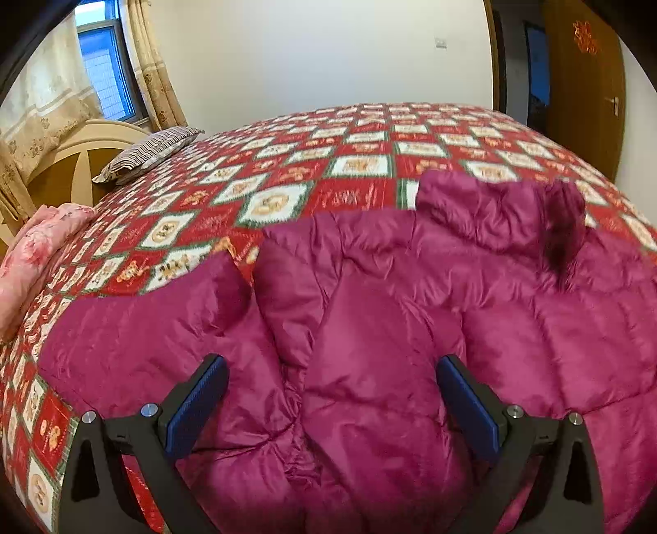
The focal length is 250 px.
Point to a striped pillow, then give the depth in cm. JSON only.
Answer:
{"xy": [152, 150], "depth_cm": 87.9}

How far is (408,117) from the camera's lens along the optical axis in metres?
0.610

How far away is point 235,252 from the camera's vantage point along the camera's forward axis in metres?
0.237

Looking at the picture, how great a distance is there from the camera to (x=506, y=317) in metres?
0.119

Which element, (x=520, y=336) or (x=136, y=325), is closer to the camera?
(x=520, y=336)

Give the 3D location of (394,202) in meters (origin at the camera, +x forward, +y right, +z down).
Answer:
(0.248, 0.065, -0.083)

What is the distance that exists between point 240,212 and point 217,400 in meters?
0.258

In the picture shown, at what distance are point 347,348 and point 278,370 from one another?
0.035 m

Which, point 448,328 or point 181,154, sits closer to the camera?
point 448,328

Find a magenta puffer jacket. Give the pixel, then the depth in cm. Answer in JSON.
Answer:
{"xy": [411, 296], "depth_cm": 13.8}

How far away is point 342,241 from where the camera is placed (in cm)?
16.6

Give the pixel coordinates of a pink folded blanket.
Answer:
(37, 255)

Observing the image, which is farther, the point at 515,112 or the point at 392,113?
the point at 515,112

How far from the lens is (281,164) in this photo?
1.336 feet

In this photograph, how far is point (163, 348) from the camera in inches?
4.68

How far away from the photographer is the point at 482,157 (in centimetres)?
32.9

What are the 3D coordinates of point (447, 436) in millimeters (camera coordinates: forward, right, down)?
(84, 49, 65)

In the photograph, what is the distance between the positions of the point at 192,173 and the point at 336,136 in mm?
370

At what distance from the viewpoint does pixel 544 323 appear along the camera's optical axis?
0.109 meters

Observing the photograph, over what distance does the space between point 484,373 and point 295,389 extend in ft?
0.300
